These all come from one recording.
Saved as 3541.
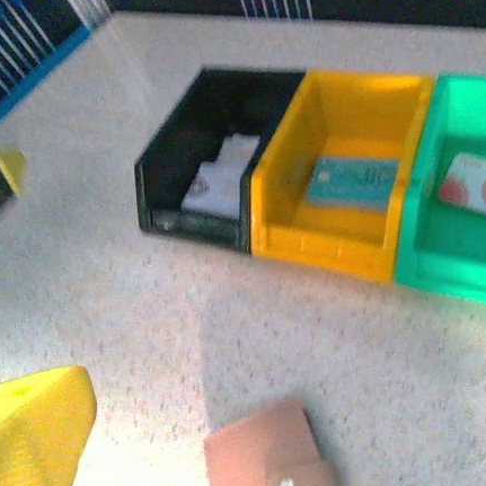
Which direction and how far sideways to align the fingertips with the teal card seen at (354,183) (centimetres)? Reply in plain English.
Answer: The TCP must translate sideways to align with the teal card seen at (354,183), by 4.4 centimeters to the right.
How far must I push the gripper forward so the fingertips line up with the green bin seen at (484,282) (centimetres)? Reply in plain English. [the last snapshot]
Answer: The axial distance from the jaws to the green bin seen at (484,282) is 18.9 centimeters.
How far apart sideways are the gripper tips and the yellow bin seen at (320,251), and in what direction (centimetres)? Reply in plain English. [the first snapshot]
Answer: The side-to-side move that centers the gripper on the yellow bin seen at (320,251) is 1.0 centimeters to the right.
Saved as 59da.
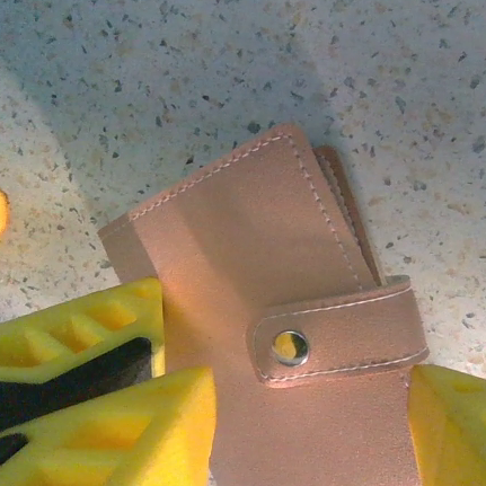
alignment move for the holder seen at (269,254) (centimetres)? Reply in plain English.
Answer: The alignment correction needed for the holder seen at (269,254) in the gripper frame is 1.1 centimeters to the left and 1.5 centimeters up.
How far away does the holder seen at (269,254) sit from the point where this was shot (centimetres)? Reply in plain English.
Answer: The distance between the lens and the holder seen at (269,254) is 11.4 centimeters.
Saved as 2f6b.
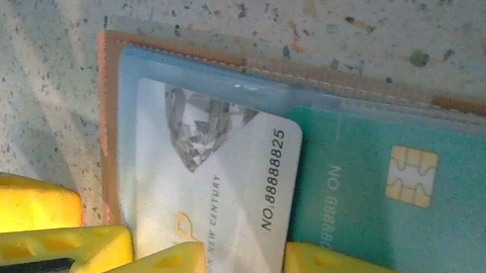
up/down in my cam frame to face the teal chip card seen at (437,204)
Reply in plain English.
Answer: Going by the hand-eye camera, the hand must shift toward the teal chip card seen at (437,204) up.
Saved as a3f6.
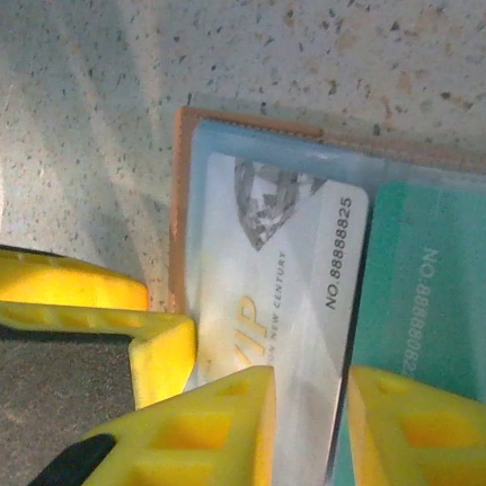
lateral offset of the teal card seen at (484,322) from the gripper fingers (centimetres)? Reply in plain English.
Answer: The TCP must translate sideways to align with the teal card seen at (484,322), by 3.1 centimeters to the right.
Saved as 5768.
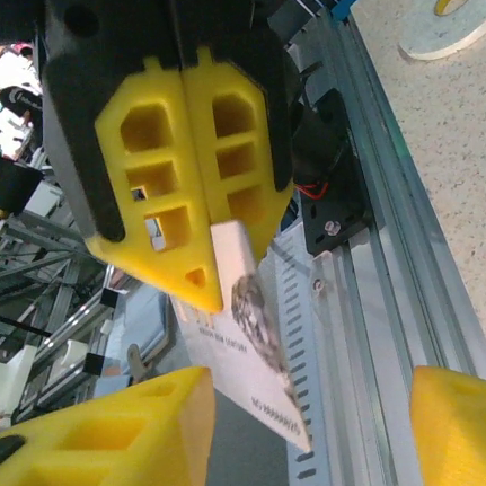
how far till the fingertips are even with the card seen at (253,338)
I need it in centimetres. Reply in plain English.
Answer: In the pointing direction, the distance still to close between the jaws and the card seen at (253,338) is 1.7 centimeters.
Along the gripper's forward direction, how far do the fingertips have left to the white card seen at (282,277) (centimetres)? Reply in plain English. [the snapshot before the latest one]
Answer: Depth-wise, along the approach, the white card seen at (282,277) lies in front of the fingers by 2.5 centimeters.
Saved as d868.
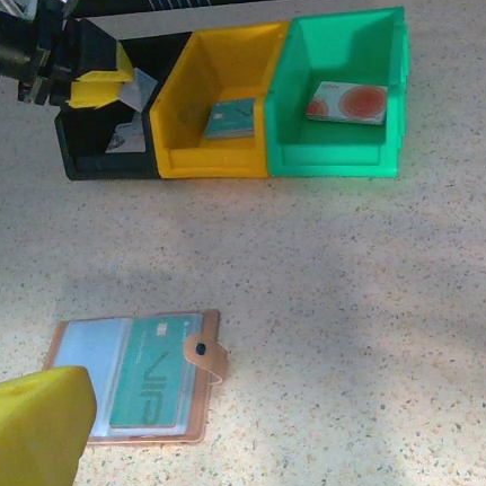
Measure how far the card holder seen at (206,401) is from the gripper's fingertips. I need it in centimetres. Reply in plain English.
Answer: The separation between the fingertips and the card holder seen at (206,401) measures 27.3 centimeters.
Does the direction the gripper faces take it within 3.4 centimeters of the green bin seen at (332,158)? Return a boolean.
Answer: False
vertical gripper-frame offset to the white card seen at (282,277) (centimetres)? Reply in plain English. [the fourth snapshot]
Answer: In the gripper's frame, the white card seen at (282,277) sits relative to its pointing line, up or down, at 1.2 centimeters up.
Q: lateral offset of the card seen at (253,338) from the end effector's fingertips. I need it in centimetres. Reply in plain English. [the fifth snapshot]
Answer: Taken left-right from the claw, the card seen at (253,338) is located 1.4 centimeters to the left.
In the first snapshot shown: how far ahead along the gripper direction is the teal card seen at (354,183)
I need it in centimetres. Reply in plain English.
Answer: The gripper's remaining advance to be level with the teal card seen at (354,183) is 32.1 centimeters.
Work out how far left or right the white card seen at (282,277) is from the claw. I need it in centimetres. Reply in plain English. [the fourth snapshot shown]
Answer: The left-right offset of the white card seen at (282,277) with respect to the end effector is 0.7 centimeters to the left.
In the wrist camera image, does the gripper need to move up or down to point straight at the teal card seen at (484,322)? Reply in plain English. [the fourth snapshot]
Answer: To be aimed dead at the teal card seen at (484,322), I should move in my camera view up.
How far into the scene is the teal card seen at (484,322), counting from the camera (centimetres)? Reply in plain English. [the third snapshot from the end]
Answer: The depth of the teal card seen at (484,322) is 8.0 centimeters.
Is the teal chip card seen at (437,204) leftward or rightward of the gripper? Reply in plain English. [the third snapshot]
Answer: Relative to the end effector, the teal chip card seen at (437,204) falls on the right.
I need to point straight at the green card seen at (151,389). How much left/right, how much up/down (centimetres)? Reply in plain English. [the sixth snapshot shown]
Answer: To aim the arm at the green card seen at (151,389), jog it 12.2 centimeters to the left and 19.6 centimeters down.
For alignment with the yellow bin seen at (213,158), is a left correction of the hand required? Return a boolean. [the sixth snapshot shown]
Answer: True
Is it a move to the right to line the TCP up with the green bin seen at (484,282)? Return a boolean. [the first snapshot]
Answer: True
